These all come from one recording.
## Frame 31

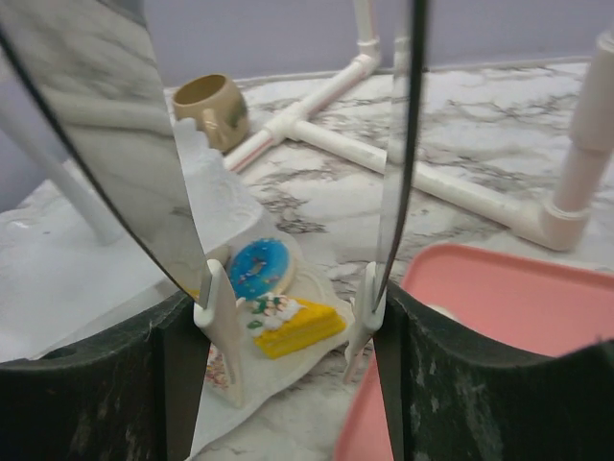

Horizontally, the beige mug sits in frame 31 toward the left.
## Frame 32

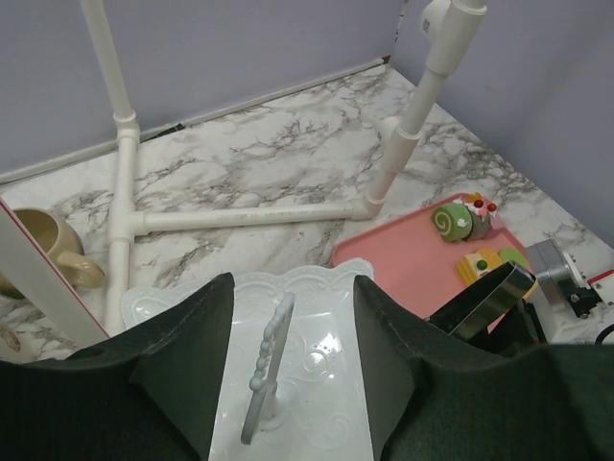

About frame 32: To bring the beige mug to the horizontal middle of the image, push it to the right.
